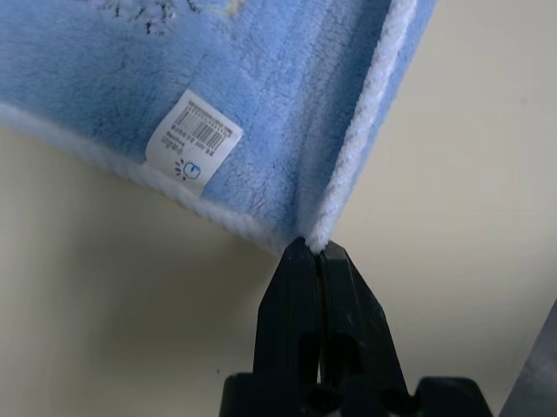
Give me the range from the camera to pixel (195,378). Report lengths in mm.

154

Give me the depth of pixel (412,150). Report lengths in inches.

6.3

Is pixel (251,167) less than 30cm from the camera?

Yes

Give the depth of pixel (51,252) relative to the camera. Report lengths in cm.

13.5

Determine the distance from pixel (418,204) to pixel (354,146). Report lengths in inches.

2.8

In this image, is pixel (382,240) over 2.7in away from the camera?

Yes

